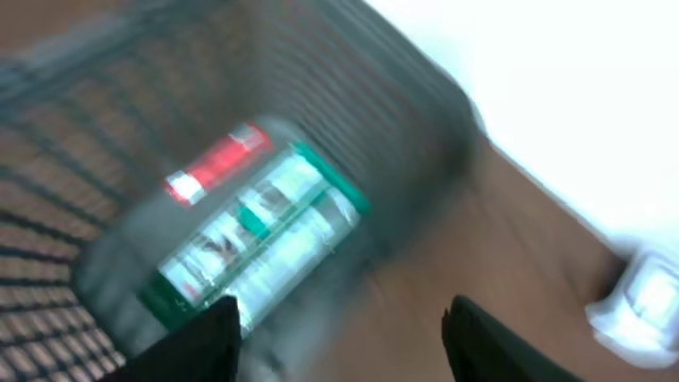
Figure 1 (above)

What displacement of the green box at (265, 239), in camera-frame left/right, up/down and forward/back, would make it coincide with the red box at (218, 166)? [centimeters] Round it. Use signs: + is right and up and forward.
(-7, +10, +3)
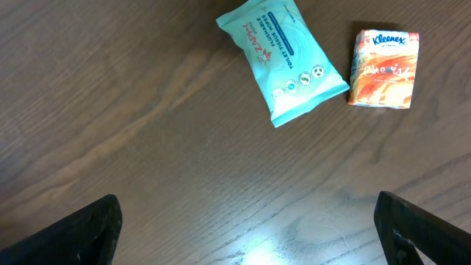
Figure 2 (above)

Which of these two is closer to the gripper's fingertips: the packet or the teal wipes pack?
teal wipes pack
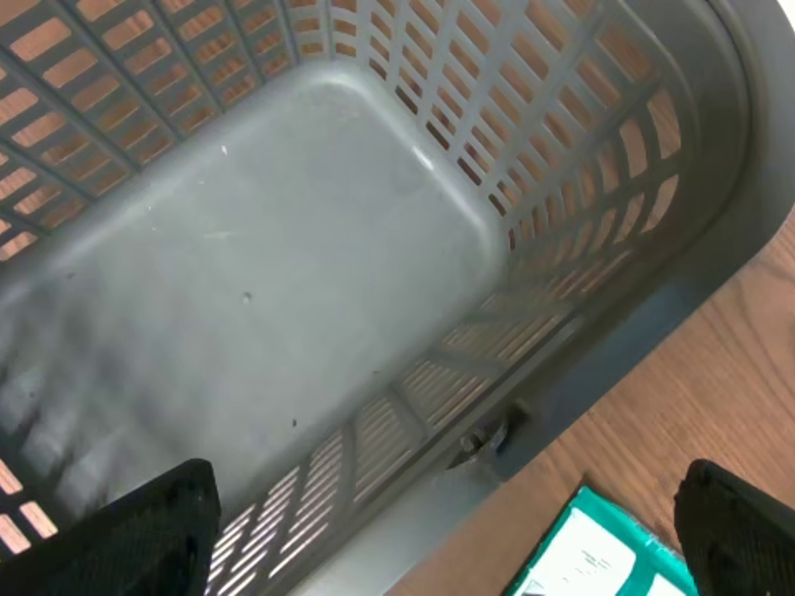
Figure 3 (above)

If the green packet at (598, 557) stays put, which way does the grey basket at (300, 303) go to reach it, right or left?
right
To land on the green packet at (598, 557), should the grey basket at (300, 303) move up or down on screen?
down
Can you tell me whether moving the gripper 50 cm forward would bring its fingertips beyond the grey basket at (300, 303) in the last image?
yes
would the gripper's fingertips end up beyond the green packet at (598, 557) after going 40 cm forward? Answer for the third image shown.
yes
